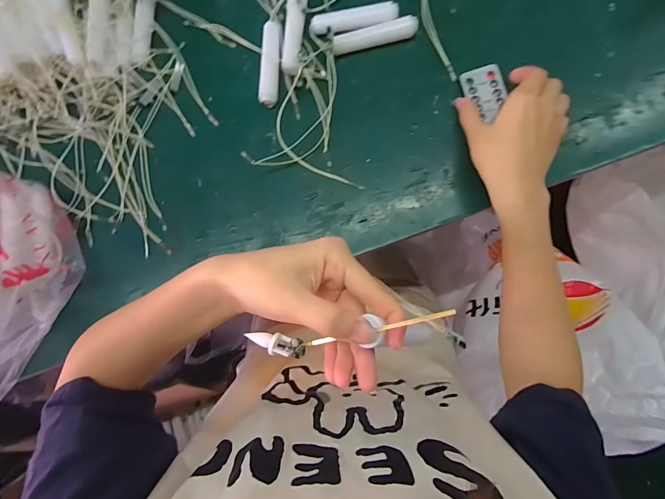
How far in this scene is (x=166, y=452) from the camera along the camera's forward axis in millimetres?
315

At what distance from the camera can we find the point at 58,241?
391 millimetres

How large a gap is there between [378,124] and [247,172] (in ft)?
0.490

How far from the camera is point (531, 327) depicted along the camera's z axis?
0.344m

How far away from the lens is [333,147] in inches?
15.76

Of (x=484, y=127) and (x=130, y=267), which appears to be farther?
(x=130, y=267)

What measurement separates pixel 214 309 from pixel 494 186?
0.855 ft

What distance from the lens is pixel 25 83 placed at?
40.3 cm

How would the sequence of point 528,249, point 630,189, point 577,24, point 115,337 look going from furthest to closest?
point 630,189, point 577,24, point 528,249, point 115,337

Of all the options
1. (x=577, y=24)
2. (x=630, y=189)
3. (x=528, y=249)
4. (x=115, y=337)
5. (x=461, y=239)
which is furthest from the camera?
(x=461, y=239)

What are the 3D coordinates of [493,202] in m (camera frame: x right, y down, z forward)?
(0.144, -0.042, 0.339)

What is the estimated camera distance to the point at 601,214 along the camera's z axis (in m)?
0.599

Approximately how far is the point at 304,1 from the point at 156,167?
0.238m

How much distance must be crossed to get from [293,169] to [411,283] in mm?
351

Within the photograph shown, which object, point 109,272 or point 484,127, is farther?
point 109,272

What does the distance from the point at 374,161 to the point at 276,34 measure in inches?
6.95

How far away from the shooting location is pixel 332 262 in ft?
0.765

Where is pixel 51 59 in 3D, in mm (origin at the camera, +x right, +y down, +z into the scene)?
(-300, -202, 398)

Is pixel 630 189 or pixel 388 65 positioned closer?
pixel 388 65

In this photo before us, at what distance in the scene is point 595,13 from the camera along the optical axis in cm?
40.1

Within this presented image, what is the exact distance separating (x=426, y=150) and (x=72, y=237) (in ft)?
1.291

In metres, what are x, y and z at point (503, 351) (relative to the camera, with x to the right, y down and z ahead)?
(0.171, 0.103, 0.374)

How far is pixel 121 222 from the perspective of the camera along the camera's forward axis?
0.411 m
